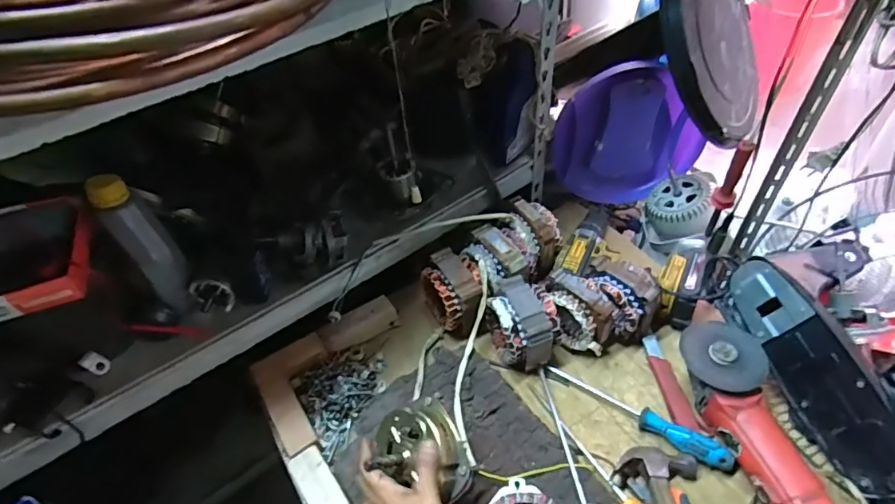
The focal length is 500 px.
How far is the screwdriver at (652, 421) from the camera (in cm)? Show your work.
Opposite edges: (546, 369), (737, 465)
Actual size parallel to the image plane ≈ 28.5 cm
Size in the image = sqrt((737 - 546)^2 + (465 - 369)^2) = 214 px
Distance = focal length * actual size / size in the image = 500 * 28.5 / 214 = 66.6 cm
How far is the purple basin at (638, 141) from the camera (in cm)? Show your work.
Opposite edges: (554, 173), (682, 103)
Actual size parallel to the image plane ≈ 26.1 cm
Size in the image = sqrt((682 - 554)^2 + (173 - 103)^2) = 146 px
Distance = focal length * actual size / size in the image = 500 * 26.1 / 146 = 89.4 cm
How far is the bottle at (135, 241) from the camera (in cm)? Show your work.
Opposite edges: (92, 176), (192, 306)
Actual size parallel to the image plane ≈ 22.2 cm
Size in the image = sqrt((192 - 92)^2 + (306 - 176)^2) = 164 px
Distance = focal length * actual size / size in the image = 500 * 22.2 / 164 = 67.7 cm
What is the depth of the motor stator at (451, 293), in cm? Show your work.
Opposite edges: (444, 248), (463, 338)
Actual size parallel to the image plane ≈ 14.2 cm
Size in the image = sqrt((463 - 444)^2 + (338 - 248)^2) = 92 px
Distance = focal length * actual size / size in the image = 500 * 14.2 / 92 = 77.2 cm
